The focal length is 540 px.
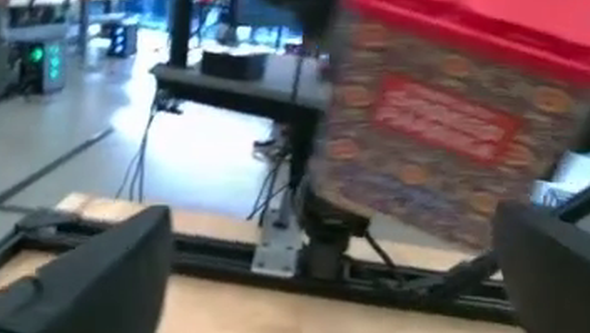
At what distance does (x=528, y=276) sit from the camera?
9.6 centimetres

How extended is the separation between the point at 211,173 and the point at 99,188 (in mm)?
703

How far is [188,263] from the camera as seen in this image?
0.65 meters

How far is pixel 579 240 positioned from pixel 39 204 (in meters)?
2.89

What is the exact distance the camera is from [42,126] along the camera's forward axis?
3.85m

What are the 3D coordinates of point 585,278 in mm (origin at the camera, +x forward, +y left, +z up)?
(81, -42, -16)

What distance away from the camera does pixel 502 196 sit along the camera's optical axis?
0.494 feet

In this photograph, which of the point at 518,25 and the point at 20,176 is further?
the point at 20,176

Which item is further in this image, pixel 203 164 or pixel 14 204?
pixel 203 164

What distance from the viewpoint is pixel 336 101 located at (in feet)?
0.49

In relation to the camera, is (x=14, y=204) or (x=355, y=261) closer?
(x=355, y=261)

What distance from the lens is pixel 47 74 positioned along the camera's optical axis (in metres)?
4.63

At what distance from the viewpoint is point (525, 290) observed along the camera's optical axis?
9.7 cm

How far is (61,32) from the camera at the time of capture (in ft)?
15.86

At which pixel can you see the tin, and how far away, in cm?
(473, 96), 13.2 cm

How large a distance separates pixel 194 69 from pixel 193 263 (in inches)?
23.92

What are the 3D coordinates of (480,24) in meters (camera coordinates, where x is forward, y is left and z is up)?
(0.122, -0.042, 0.032)

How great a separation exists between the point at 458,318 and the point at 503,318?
0.172ft
